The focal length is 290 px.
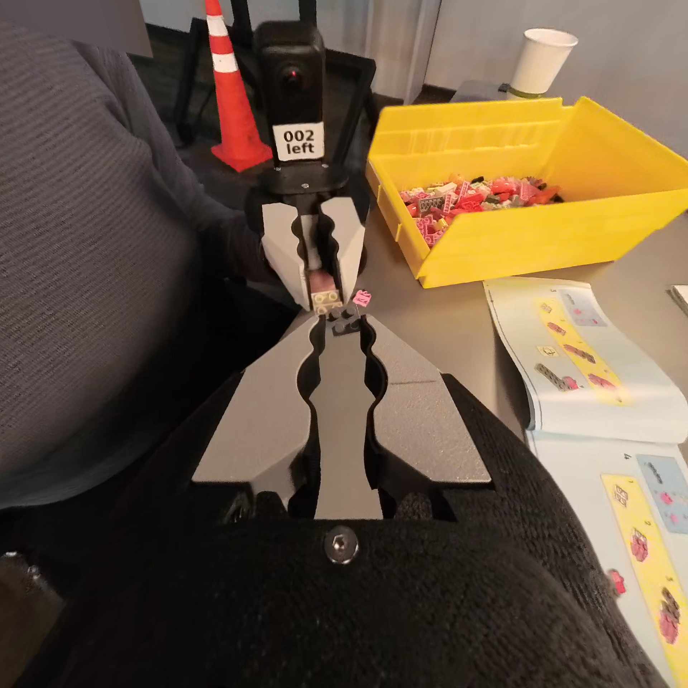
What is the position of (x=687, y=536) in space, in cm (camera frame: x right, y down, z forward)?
(25.1, 14.1, 21.1)

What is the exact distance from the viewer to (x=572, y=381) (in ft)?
0.816

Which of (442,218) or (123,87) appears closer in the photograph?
(123,87)

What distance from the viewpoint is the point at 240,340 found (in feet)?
1.311

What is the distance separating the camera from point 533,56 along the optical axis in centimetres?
50.8

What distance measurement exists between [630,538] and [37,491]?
47.9cm

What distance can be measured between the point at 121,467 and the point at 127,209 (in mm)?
266

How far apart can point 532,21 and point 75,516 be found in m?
3.248

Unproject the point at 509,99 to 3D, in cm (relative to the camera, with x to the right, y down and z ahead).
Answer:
(33.3, -49.2, 58.1)

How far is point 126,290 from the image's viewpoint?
22.9cm

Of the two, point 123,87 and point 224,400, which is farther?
point 123,87

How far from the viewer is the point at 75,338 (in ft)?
0.661

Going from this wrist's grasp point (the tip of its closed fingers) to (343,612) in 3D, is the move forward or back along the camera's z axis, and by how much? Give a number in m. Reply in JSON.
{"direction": "back", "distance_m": 0.111}

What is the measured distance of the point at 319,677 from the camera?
0.122ft

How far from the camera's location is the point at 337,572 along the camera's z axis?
0.047 m

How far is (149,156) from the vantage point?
0.822 ft

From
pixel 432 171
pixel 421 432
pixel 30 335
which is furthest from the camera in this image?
pixel 432 171

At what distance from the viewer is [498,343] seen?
29.5 cm

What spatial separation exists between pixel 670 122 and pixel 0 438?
3.496 metres

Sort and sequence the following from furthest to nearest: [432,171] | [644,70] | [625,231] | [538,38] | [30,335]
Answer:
[644,70]
[538,38]
[432,171]
[625,231]
[30,335]

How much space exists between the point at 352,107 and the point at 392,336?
1795mm

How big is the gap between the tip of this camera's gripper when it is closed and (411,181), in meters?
0.354

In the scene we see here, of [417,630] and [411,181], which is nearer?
[417,630]

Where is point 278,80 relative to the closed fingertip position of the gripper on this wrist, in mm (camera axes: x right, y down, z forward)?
(-43, -159, 36)

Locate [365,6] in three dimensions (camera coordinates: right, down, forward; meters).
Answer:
(0.155, -2.458, 2.103)

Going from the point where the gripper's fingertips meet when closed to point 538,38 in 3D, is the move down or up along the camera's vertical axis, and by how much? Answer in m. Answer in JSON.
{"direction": "up", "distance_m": 0.539}

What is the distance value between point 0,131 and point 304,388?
227 millimetres
